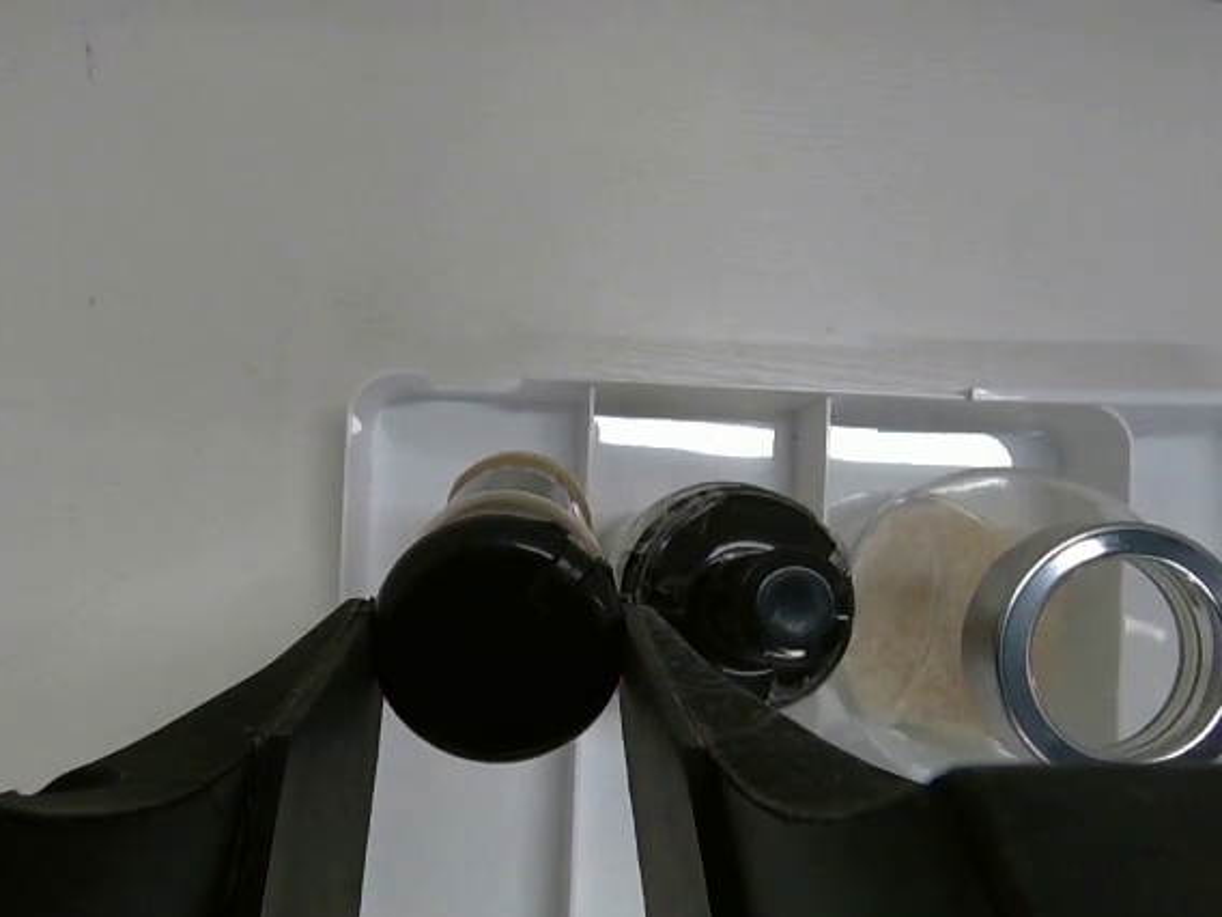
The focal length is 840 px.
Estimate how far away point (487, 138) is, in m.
0.317
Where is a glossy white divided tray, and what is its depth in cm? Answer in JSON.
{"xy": [502, 903], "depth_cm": 30.6}
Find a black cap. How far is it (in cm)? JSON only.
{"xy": [498, 614], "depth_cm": 13.3}
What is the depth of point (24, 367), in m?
0.310
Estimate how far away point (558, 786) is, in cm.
30.7
